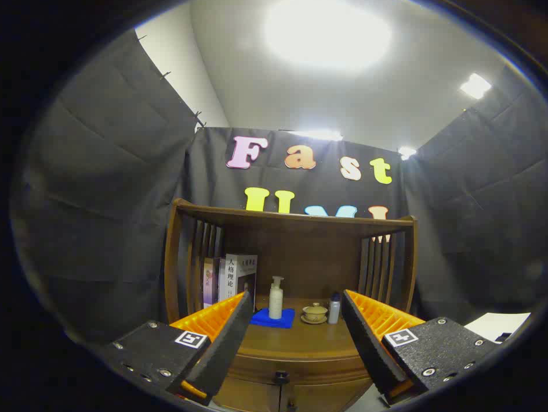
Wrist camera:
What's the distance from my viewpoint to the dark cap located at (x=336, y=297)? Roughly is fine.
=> 20 inches
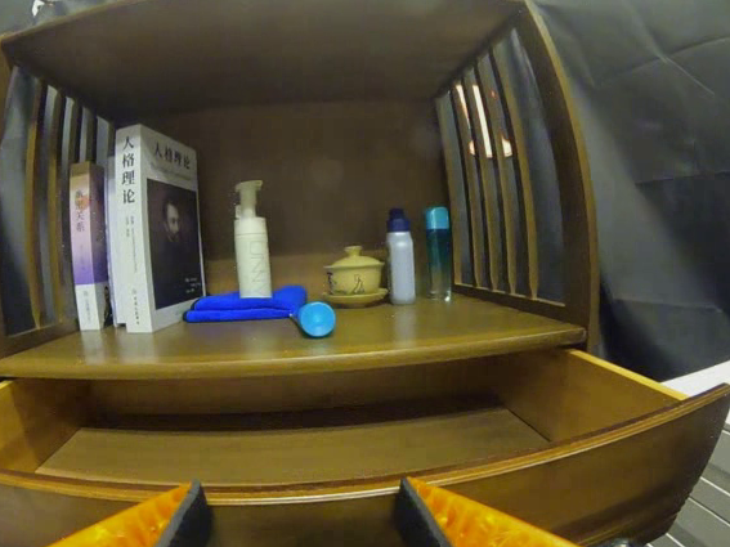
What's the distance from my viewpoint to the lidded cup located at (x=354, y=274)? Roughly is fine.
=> 21 inches
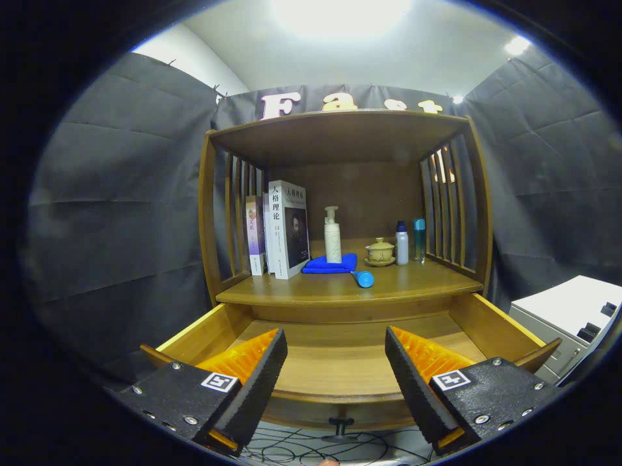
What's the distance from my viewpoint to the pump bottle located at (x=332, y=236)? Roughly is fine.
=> 23 inches
